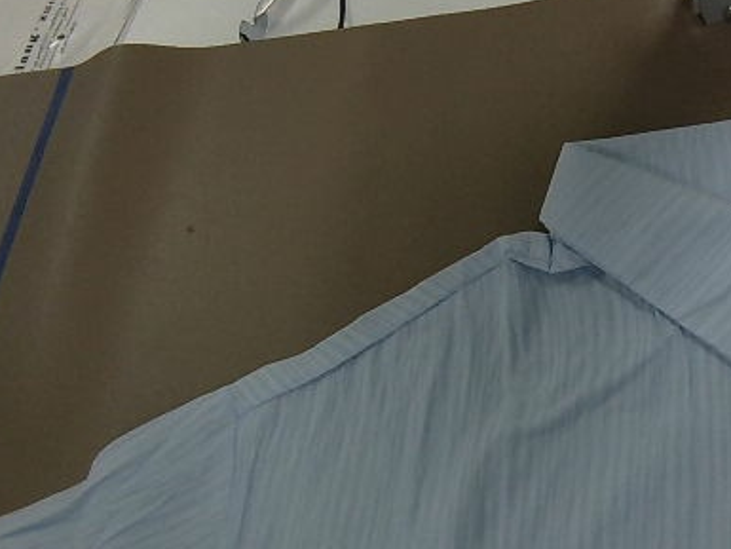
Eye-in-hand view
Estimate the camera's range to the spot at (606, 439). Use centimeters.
It's roughly 31.8 cm from the lens.
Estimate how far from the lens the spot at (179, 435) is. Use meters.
Roughly 0.394 m from the viewpoint.
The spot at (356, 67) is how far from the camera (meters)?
The depth is 0.449 m.
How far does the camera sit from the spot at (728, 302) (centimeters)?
The depth is 31.9 cm.
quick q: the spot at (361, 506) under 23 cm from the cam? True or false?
False
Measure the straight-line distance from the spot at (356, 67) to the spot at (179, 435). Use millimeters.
~200 mm
